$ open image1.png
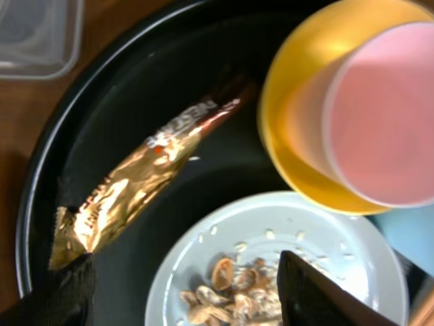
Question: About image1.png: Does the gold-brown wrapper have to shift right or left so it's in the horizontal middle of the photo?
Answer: Right.

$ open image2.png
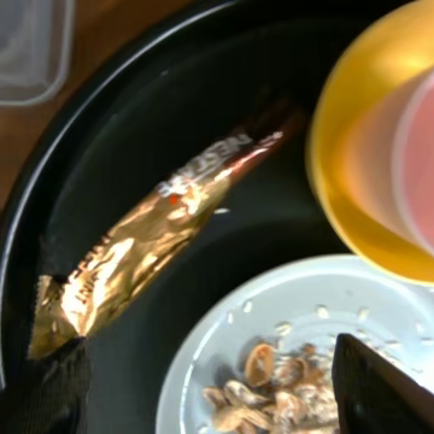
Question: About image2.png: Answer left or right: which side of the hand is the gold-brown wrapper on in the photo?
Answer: Left.

